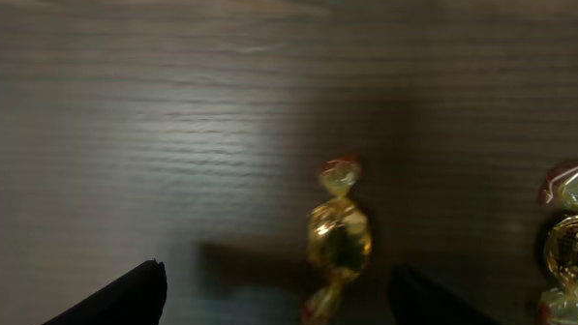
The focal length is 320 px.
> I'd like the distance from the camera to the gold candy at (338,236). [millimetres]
108 millimetres.
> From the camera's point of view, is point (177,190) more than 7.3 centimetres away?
Yes.
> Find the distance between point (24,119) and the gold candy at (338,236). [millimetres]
123 millimetres.
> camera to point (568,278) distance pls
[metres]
0.10 metres.
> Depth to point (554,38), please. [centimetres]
11 centimetres.
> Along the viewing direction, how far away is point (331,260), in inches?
4 inches.
